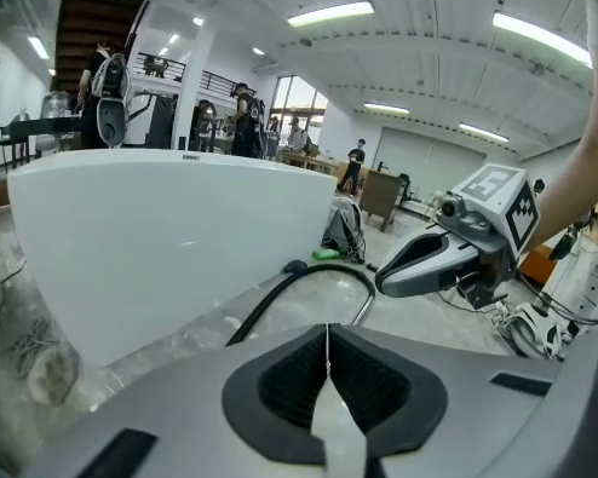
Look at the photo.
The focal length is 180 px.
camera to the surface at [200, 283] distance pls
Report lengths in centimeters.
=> The camera is 62.8cm from the surface at [200, 283].
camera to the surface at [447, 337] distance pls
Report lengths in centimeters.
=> The camera is 71.3cm from the surface at [447, 337].
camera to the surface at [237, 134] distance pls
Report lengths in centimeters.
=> The camera is 247.7cm from the surface at [237, 134].
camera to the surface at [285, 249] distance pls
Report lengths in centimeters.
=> The camera is 101.1cm from the surface at [285, 249].
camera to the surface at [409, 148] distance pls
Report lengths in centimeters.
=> The camera is 466.1cm from the surface at [409, 148].
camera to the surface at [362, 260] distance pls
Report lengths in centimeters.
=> The camera is 134.8cm from the surface at [362, 260].
